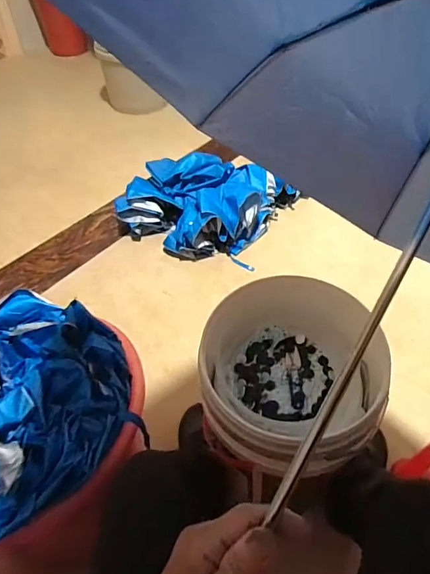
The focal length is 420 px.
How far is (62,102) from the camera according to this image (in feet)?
6.495

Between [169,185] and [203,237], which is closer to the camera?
[203,237]

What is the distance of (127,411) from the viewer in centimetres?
69.8

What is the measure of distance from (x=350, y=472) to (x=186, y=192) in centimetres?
98.1

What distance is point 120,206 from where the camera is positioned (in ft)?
4.569

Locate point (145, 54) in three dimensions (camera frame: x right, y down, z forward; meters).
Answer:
(-0.087, -0.302, 0.513)

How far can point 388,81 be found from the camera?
475mm

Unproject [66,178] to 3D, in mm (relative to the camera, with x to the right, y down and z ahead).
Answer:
(-646, -507, 1907)

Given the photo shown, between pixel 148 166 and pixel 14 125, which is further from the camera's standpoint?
pixel 14 125

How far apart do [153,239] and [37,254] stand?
364 mm

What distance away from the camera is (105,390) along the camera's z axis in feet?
2.267

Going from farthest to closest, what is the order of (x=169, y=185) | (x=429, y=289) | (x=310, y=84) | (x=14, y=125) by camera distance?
1. (x=14, y=125)
2. (x=169, y=185)
3. (x=429, y=289)
4. (x=310, y=84)

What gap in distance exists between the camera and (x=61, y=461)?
62.7cm

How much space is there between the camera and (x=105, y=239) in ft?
4.762

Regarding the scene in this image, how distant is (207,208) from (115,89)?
1.009 meters

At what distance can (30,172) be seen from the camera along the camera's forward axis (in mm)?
1846

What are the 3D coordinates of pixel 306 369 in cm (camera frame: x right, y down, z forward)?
(17.2, 14.0, 77.4)

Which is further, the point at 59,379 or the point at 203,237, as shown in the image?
the point at 203,237

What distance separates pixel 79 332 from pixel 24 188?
1.328 metres

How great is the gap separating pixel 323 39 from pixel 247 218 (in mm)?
887

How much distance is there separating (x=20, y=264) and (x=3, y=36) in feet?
5.512

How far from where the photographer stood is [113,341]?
0.758 meters

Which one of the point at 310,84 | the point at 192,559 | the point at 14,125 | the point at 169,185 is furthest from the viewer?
the point at 14,125
